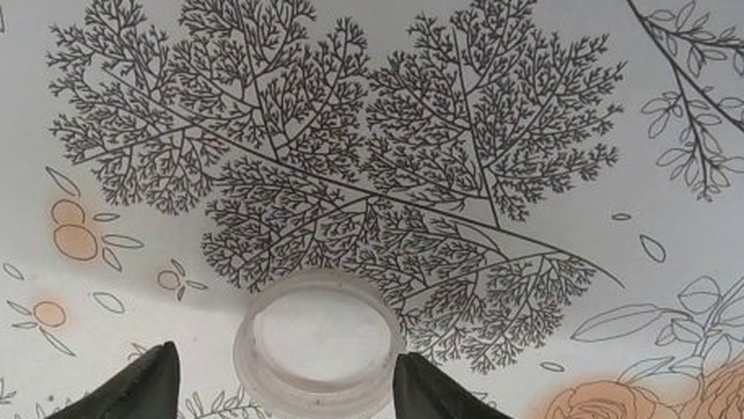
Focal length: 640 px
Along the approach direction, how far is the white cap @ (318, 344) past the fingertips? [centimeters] 1.2 cm
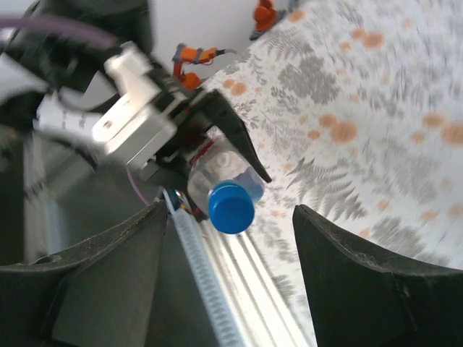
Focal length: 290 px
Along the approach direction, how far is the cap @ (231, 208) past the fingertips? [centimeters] 1.9 cm
